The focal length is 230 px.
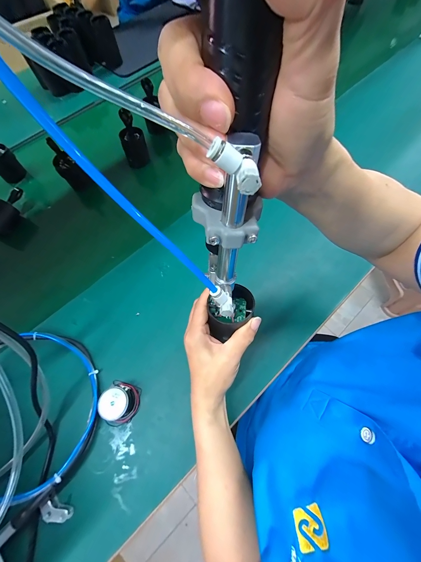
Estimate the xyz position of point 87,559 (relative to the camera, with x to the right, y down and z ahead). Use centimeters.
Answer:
(-15.8, 35.7, 30.1)

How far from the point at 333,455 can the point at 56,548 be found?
15.00 inches

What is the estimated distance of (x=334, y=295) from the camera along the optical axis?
0.434 m

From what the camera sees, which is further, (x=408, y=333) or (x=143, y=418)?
(x=143, y=418)

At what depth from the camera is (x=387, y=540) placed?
13.8 centimetres

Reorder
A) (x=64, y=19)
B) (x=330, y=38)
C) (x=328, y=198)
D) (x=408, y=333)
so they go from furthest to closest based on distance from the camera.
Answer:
1. (x=64, y=19)
2. (x=408, y=333)
3. (x=328, y=198)
4. (x=330, y=38)

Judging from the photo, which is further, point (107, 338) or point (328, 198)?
point (107, 338)

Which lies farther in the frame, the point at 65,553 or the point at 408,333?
the point at 65,553

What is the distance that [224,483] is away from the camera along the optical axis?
250 millimetres

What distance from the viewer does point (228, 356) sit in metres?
0.253

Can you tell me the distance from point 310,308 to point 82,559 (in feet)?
1.576

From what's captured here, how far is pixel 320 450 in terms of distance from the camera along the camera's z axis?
0.643ft

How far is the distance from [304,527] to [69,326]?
16.24 inches

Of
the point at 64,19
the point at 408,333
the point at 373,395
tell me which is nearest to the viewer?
the point at 373,395

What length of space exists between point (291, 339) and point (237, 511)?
24.1 cm

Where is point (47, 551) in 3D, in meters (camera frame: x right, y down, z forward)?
(-0.211, 0.349, 0.302)

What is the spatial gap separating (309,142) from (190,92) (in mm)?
62

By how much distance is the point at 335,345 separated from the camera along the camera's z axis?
0.914ft

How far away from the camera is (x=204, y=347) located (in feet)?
0.842

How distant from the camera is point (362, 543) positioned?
0.145 m

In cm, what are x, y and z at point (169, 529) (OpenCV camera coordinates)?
(-15.3, 92.4, 87.4)

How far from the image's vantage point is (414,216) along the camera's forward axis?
0.764 feet

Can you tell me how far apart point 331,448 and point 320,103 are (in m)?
0.238
